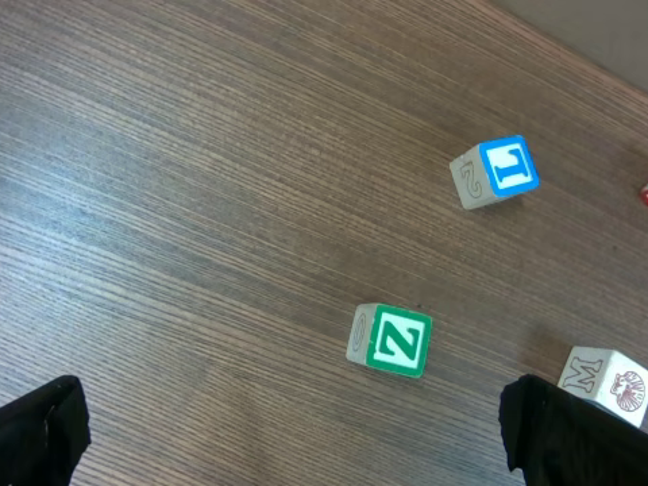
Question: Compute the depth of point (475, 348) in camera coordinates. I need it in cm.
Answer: 25.4 centimeters

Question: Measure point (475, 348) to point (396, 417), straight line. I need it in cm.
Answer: 6.1 centimeters

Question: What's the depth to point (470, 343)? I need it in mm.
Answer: 254 millimeters

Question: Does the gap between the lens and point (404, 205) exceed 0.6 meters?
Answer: No

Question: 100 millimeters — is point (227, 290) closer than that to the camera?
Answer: No

